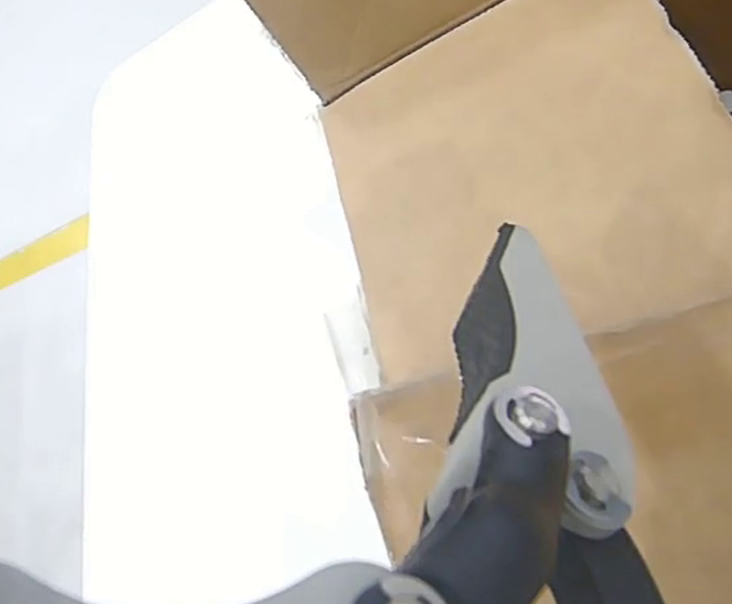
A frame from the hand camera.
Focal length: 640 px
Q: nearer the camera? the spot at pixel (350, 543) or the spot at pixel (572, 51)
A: spot at pixel (572, 51)
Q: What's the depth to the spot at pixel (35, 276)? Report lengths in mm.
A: 1540
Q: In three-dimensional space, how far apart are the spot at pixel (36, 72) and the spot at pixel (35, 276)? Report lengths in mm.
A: 745
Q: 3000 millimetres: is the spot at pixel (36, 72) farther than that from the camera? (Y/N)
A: N.
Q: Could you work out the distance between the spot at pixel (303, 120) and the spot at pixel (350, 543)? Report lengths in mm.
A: 286
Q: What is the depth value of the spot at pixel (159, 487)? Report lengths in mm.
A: 474
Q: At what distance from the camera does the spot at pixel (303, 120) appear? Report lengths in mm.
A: 478
